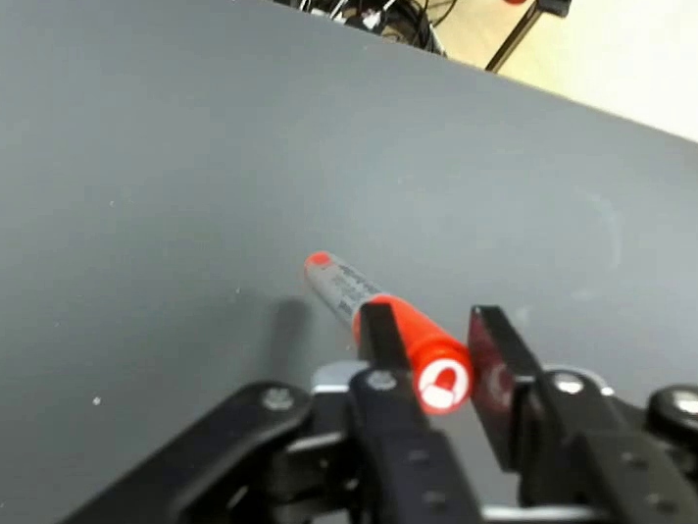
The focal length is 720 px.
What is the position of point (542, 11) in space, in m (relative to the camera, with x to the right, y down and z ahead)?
(0.136, -0.177, 0.520)

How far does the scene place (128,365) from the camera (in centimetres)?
29.3

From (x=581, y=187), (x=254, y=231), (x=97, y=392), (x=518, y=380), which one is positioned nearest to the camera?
(x=518, y=380)

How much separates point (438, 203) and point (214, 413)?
0.242 metres

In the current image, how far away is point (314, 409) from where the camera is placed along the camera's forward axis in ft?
0.414

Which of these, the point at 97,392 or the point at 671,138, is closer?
the point at 97,392

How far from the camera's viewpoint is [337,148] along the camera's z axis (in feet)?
1.121

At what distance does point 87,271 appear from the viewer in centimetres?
30.1

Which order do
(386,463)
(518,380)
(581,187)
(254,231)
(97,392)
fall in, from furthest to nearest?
(581,187), (254,231), (97,392), (518,380), (386,463)

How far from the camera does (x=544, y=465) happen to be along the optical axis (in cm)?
12.5

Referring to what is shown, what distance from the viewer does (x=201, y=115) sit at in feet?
1.091

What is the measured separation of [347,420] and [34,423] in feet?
0.663

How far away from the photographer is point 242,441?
0.108 meters

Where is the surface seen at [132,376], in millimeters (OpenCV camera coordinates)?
(-90, 47, 292)

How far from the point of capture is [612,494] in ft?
0.304

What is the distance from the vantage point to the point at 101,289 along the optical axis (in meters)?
0.300

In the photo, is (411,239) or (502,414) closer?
(502,414)

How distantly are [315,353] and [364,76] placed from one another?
5.52 inches

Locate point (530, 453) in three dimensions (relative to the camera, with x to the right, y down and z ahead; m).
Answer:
(0.033, 0.035, 0.133)

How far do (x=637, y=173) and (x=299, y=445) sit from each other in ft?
1.002

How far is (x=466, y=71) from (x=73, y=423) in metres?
0.249

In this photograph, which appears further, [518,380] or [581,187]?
[581,187]

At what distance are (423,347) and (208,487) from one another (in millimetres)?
75
